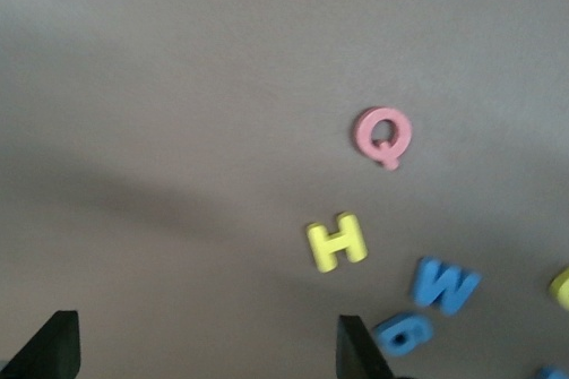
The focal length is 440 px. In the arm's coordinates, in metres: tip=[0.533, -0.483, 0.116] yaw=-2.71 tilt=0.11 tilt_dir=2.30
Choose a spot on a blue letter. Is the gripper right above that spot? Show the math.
Blue letter: at (448, 284)
Going straight down, the gripper lands at: (214, 231)
Gap right in the picture ≈ 0.155 m
Gap up in the picture ≈ -0.039 m
Picture right, in the arm's axes = (cos(yaw), sin(yaw)) = (cos(-2.71), sin(-2.71)) = (-0.908, -0.418)
Picture up, in the arm's axes = (-sin(yaw), cos(yaw)) = (0.418, -0.908)
Move = gap right × picture right + gap up × picture up = 0.155 × (-0.908, -0.418) + (-0.039) × (0.418, -0.908) = (-0.157, -0.029) m
Target = tip + move = (0.533, -0.483) + (-0.157, -0.029) = (0.376, -0.512) m
Distance to move = √((-0.157)² + (-0.029)²) = 0.160 m
Lined up (within 0.02 m)? 0.160 ≥ 0.02, so no
